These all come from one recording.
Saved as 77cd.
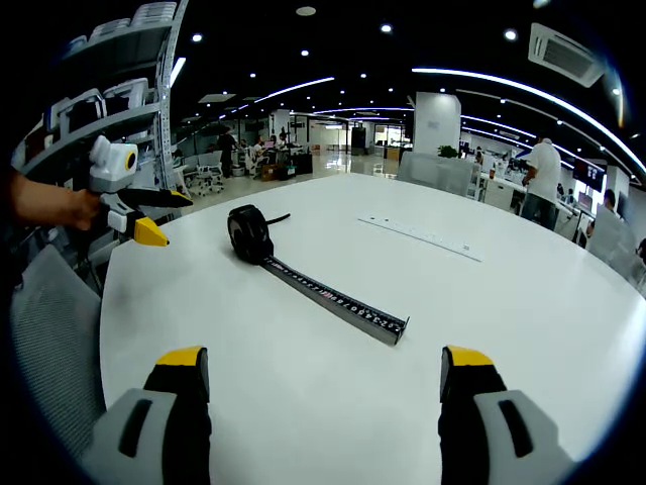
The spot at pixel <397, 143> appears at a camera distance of 512.7 cm.
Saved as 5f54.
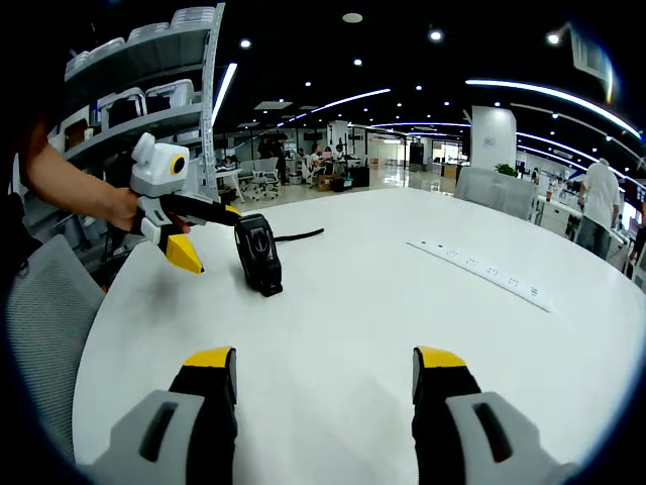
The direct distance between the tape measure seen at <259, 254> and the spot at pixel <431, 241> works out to 32.5 cm.
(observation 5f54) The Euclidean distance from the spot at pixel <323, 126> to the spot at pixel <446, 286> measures 628.8 cm.
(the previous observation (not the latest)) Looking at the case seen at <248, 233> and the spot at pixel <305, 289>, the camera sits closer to the spot at pixel <305, 289>.
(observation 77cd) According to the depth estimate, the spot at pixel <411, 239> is 42.1 cm from the camera.
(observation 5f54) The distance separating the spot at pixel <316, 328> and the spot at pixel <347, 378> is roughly 6.6 cm.
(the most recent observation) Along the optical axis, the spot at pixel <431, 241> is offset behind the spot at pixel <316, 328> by 18.6 cm.
